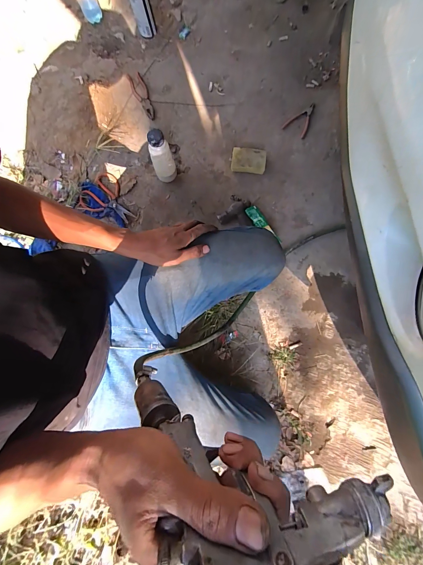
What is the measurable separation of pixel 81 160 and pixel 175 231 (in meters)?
0.632

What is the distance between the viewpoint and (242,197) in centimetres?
81.3

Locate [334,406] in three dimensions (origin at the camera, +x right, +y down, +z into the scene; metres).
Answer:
(0.323, 0.319, 0.699)

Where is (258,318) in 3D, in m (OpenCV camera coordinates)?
(0.133, 0.096, 0.740)

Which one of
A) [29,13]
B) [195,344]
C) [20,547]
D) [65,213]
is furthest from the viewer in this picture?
[29,13]

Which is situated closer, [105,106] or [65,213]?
[65,213]

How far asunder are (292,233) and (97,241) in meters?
0.551

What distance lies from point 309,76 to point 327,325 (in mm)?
873

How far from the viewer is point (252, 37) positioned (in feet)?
3.064

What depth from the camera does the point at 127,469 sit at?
0.187 m

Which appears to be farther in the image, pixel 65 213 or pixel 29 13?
pixel 29 13

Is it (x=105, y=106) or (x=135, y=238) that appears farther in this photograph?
(x=105, y=106)

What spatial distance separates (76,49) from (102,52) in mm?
132

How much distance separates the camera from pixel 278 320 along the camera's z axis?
2.423ft

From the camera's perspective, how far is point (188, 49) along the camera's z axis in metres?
0.948

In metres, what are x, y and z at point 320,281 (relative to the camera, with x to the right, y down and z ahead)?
(0.314, -0.004, 0.749)

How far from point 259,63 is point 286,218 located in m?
0.627

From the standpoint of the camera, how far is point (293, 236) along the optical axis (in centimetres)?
77.8

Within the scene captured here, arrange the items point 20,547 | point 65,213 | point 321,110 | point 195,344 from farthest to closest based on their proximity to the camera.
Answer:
point 321,110 > point 20,547 > point 195,344 > point 65,213

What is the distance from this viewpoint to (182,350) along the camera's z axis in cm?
53.8

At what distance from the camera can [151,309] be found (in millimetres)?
518

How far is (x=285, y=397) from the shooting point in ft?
2.341

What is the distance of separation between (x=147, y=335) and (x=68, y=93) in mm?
969
